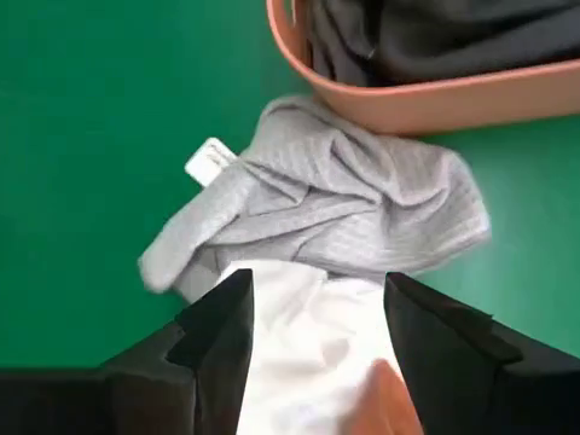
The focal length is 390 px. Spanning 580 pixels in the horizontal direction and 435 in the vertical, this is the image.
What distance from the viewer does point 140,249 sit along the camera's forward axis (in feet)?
1.054

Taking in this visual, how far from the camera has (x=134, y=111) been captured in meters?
0.337

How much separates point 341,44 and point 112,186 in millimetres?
226

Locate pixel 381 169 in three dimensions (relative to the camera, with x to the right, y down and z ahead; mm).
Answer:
(57, -30, 245)

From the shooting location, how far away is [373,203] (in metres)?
0.244

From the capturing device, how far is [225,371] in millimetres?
72

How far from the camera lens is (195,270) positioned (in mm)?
272

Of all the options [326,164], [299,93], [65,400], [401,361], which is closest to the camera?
[65,400]

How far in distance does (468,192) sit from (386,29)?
0.361 feet

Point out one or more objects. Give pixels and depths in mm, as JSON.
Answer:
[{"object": "grey-checked towel", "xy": [340, 199], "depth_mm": 242}]

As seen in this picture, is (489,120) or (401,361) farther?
(489,120)

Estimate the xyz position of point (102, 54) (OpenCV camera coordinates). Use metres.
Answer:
(-0.172, -0.149, 0.351)

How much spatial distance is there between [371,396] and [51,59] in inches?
15.65

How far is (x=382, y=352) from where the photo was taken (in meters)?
0.221

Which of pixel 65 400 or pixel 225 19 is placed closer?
pixel 65 400

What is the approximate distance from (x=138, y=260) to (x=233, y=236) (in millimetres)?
111

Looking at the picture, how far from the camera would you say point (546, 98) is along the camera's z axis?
0.695 ft

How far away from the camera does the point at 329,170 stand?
23.7cm
